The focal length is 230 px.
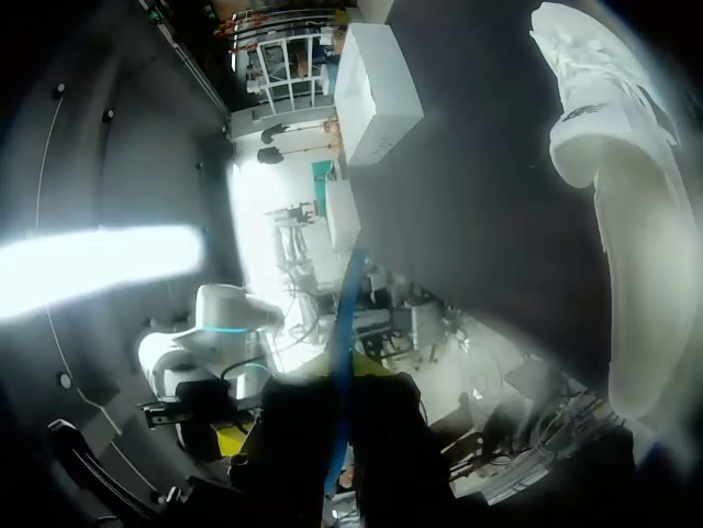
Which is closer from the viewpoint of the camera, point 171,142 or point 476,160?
point 476,160

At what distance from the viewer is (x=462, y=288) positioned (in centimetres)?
38.8

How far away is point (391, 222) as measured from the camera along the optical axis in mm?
727

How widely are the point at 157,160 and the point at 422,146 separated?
3.357 m

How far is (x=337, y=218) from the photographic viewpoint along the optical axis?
1.280 metres

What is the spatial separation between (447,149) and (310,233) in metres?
3.966

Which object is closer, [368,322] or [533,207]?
[533,207]

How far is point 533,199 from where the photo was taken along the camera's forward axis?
0.189 metres

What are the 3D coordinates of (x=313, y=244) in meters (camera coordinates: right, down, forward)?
(-0.560, -0.403, 4.193)

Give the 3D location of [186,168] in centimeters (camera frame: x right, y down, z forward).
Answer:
(-251.2, -155.7, 281.8)

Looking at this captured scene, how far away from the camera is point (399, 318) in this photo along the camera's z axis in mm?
2006

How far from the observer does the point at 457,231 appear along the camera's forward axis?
0.371 meters

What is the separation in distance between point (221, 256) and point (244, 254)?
487mm

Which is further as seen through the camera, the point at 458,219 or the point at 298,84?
the point at 298,84

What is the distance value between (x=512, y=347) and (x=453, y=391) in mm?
1111

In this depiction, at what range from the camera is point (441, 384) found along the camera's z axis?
2.147m

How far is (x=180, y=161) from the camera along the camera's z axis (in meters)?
2.634
